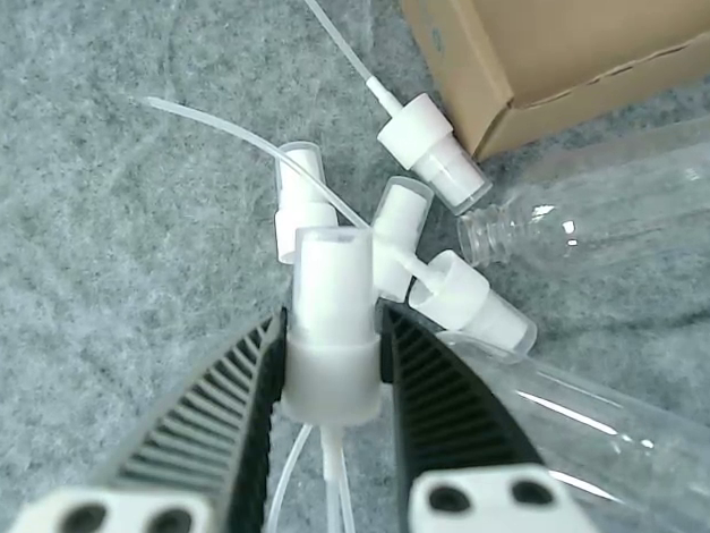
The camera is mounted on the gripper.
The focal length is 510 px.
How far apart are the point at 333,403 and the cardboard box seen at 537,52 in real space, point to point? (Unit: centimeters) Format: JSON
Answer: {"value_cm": 14.3}
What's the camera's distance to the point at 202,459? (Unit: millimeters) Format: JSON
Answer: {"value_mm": 85}
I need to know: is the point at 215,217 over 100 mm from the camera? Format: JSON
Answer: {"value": true}
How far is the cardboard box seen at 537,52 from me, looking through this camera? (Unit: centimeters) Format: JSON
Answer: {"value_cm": 18.4}
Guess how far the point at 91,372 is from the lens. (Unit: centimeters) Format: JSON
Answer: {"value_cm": 18.3}
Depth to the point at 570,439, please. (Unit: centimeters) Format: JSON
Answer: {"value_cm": 16.8}
